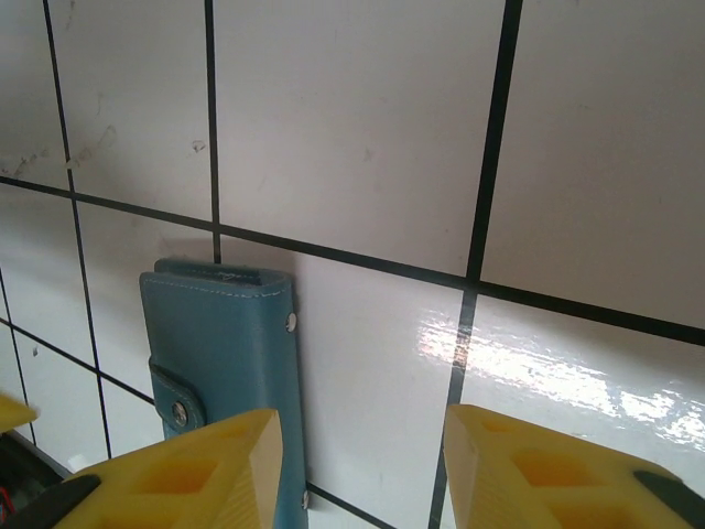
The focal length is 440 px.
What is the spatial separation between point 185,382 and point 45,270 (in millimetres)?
145

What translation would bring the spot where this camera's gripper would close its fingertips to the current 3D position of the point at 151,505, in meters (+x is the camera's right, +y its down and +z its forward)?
(-0.029, -0.003, -0.036)

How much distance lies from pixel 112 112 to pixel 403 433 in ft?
0.571

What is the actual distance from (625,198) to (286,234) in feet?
0.328

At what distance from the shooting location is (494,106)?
0.108 meters

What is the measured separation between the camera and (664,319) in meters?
0.100

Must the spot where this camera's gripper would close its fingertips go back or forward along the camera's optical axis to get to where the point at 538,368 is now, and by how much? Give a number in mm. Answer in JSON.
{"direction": "forward", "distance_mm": 25}

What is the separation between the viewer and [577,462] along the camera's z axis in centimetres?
6.7

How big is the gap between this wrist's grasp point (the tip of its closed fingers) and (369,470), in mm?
76

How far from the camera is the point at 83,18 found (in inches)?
7.01

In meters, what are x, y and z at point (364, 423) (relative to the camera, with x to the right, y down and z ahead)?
(0.004, 0.055, 0.154)

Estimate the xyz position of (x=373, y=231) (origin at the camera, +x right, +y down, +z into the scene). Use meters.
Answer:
(0.007, -0.011, 0.133)

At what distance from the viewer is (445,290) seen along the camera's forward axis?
0.126m

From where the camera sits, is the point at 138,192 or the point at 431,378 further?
the point at 138,192

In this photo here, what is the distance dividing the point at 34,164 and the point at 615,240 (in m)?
0.265

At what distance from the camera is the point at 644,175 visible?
9.5 cm

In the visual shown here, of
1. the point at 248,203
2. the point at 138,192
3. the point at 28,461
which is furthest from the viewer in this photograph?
the point at 28,461

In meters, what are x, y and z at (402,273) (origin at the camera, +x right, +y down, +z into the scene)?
(0.015, 0.001, 0.132)

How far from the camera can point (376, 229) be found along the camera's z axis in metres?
0.133

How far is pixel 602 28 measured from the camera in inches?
3.66

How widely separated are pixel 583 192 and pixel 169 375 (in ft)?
0.520

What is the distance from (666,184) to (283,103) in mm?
107

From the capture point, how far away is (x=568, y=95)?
0.325ft

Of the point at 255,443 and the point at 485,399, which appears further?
the point at 485,399

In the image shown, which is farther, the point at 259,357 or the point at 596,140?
the point at 259,357

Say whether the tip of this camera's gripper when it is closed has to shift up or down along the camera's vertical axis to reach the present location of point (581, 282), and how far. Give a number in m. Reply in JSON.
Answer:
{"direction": "up", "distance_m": 0.031}

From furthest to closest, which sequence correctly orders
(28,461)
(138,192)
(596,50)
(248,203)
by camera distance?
(28,461) > (138,192) > (248,203) > (596,50)
